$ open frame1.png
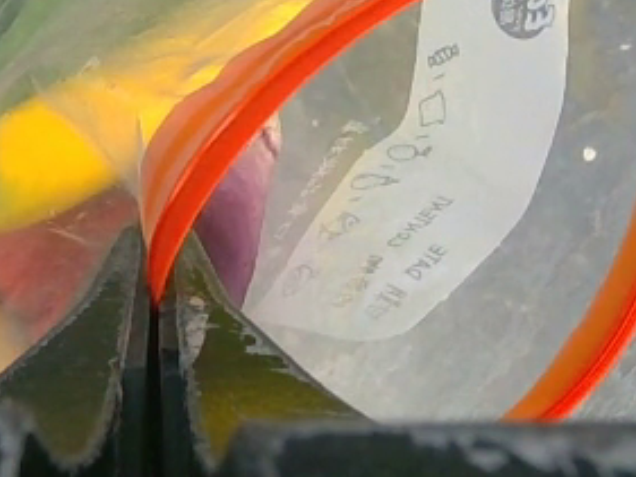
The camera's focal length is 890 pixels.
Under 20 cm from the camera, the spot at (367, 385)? no
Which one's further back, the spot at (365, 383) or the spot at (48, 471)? spot at (365, 383)
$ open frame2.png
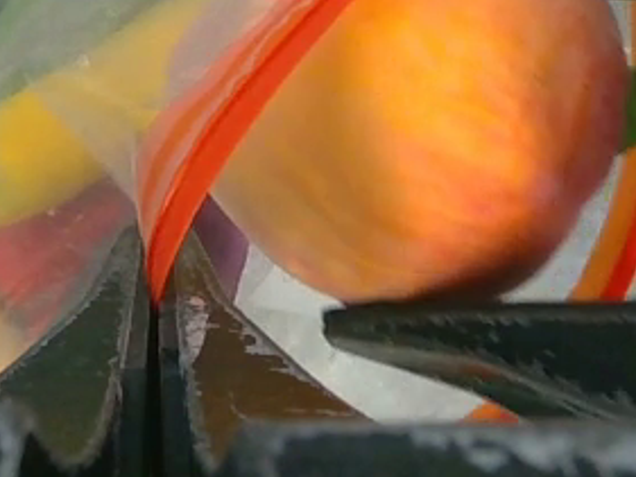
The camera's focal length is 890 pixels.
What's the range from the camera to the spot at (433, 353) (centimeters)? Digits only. 14.6
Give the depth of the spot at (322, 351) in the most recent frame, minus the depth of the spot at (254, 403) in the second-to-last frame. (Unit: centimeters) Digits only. 31.2
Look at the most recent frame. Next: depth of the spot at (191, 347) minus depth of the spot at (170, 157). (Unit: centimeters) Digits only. -2.3
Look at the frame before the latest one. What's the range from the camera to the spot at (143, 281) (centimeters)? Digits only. 11.7
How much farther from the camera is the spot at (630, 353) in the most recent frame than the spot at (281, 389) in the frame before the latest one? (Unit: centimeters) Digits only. 3.4
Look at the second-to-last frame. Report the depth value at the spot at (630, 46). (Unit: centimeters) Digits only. 44.0
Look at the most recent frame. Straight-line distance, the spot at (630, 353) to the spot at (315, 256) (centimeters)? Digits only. 5.1
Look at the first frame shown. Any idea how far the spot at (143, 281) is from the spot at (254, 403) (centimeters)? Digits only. 4.1
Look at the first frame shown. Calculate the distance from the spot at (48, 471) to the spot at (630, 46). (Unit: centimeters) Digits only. 44.2
